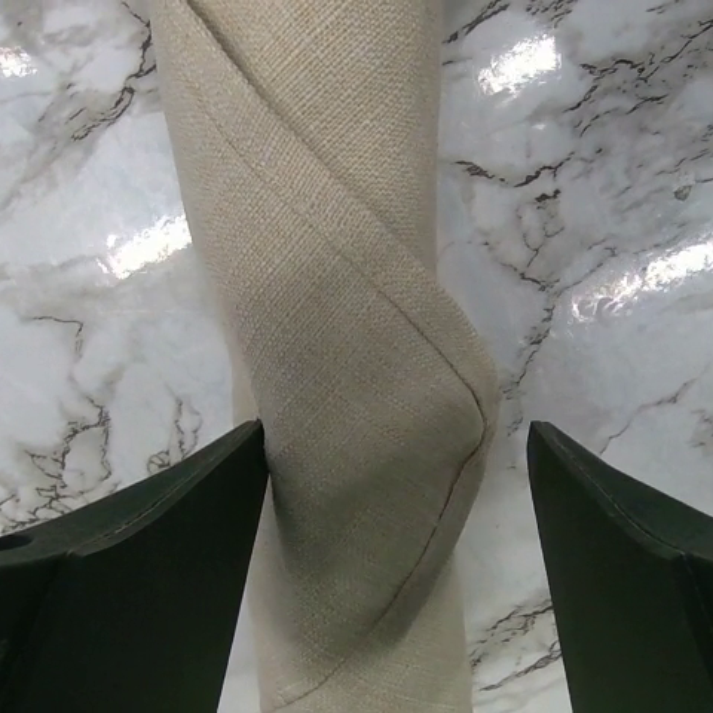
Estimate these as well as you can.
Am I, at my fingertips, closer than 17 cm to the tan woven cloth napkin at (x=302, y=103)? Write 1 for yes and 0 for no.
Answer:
1
